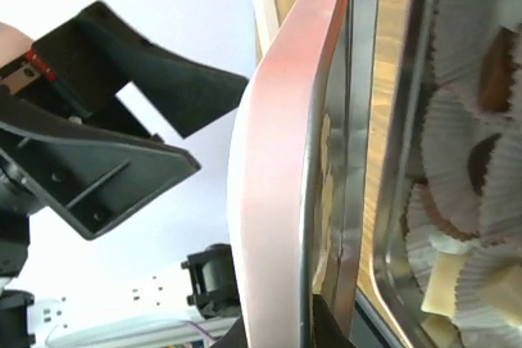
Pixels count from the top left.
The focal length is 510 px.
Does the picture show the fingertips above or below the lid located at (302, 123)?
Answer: below
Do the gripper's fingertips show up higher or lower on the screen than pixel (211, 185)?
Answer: lower
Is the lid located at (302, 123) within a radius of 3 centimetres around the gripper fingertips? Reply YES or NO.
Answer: NO
